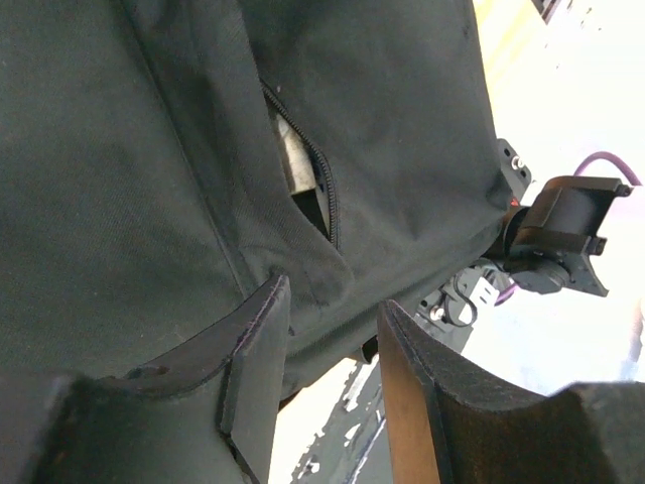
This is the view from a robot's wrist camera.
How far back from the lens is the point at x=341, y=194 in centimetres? 21.8
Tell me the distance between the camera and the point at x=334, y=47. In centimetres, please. 23.9
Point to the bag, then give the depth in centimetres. x=79, y=152, 18.8 cm
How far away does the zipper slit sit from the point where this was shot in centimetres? 22.4
